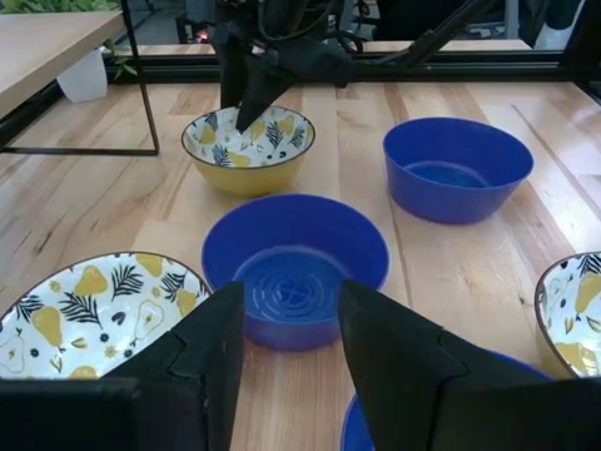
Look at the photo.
- Pushing the blue bowl at (460, 163) from its left side in the image, would it travel toward the edge or the middle of the photo?
- The edge.
- For someone being photographed and looking back at this camera, is the blue bowl at (460, 163) on their right or left?
- Left.
